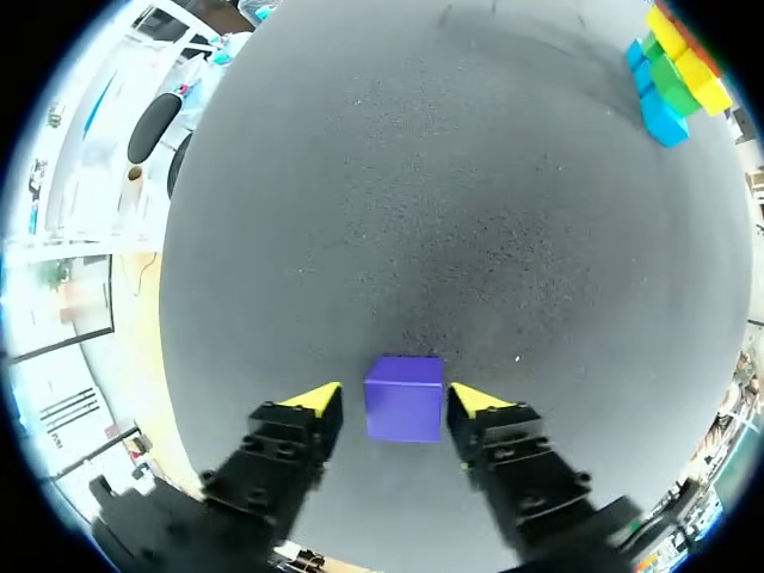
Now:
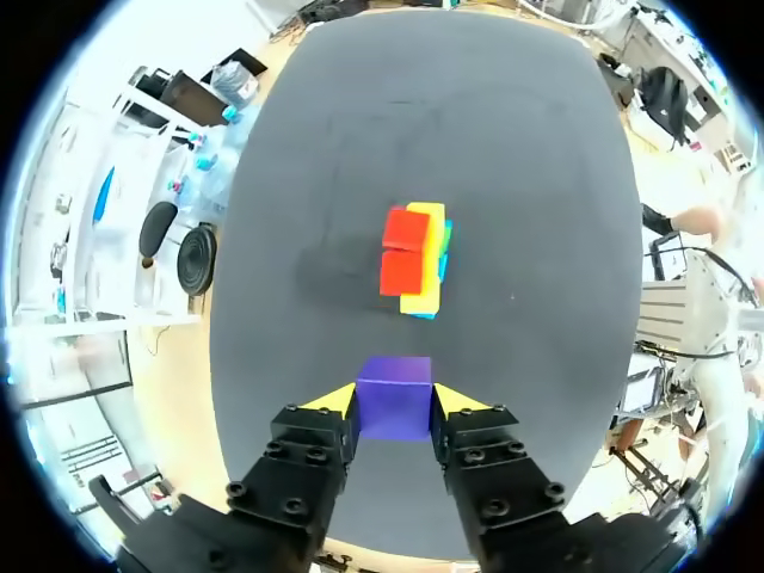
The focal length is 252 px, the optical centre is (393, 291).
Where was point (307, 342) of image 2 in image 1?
[464, 116]
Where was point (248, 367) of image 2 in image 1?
[253, 200]
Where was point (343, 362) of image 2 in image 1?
[559, 174]
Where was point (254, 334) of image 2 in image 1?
[297, 116]
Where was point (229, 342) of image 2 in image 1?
[221, 155]
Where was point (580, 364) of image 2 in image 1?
out of view
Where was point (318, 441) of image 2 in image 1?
on the gripper
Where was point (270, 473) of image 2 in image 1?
on the gripper
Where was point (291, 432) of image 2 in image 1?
on the gripper
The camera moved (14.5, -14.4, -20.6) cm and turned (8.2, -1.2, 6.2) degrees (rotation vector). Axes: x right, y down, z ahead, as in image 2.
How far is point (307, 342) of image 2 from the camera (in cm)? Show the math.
Match in image 1: (464, 116)
Lens distortion: too large to triangulate
Estimated depth ~ 31.8 cm
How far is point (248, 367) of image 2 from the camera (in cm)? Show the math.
Match in image 1: (253, 200)
Lens distortion: too large to triangulate
Estimated depth ~ 33.6 cm
